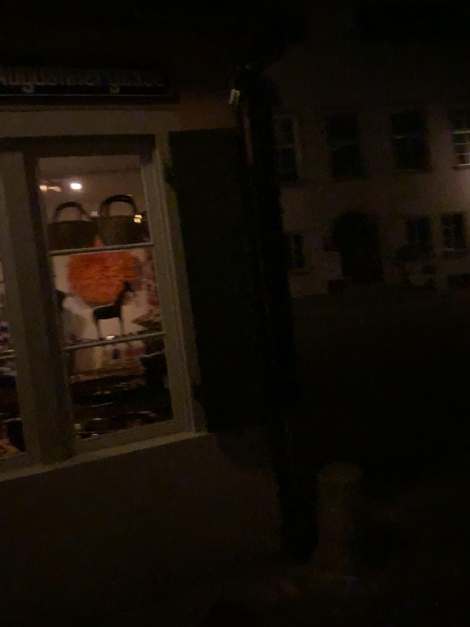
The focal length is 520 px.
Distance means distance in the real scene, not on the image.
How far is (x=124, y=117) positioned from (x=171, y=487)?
6.12 feet

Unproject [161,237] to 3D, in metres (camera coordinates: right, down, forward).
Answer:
(-0.37, -0.35, 2.67)

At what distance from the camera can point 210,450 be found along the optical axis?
271cm

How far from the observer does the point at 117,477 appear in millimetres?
2562

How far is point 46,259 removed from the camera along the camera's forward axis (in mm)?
2504

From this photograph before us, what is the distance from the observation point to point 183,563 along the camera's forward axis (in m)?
2.69

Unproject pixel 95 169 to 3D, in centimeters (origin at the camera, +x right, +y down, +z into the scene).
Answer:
(-104, -104, 393)

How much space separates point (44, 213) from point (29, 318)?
51 cm

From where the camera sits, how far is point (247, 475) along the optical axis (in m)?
2.77

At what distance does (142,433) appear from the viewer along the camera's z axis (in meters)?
2.73

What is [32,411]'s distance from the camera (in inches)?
98.3

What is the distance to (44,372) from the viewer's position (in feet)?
8.30

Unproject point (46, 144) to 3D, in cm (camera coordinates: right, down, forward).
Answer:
(-89, -77, 249)

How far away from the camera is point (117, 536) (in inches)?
101
